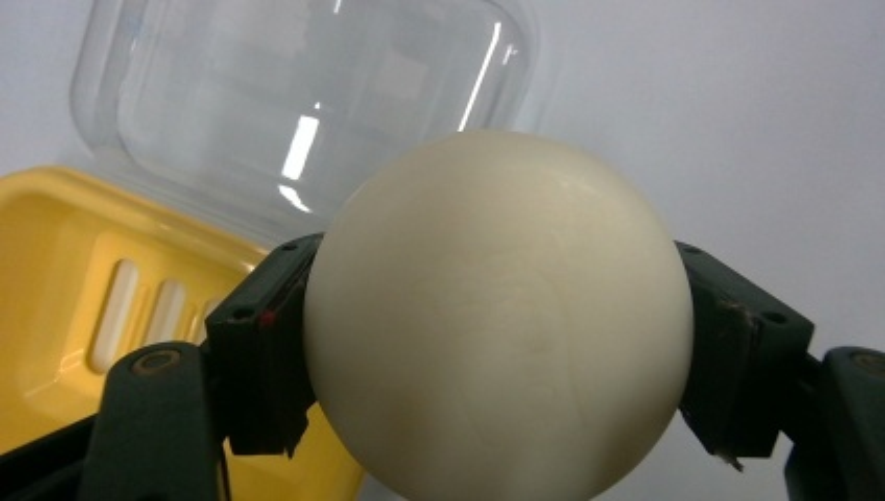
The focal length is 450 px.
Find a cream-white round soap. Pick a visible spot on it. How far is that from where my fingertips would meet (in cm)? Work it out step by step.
Where the fingertips would meet: at (481, 280), depth: about 11.4 cm
Cream-white round soap: at (499, 303), depth: about 6.7 cm
Forward = object depth - fingertip depth = 6.7 - 11.4 = -4.7 cm
Right of the fingertips: about -0.1 cm
Down from the fingertips: about 0.0 cm
Total distance = sqrt(forward^2 + right^2 + down^2) = sqrt((-4.7)^2 + (-0.1)^2 + 0.0^2) = 4.7 cm
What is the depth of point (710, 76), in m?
0.14
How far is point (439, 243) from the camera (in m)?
0.07
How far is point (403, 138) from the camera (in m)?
0.15
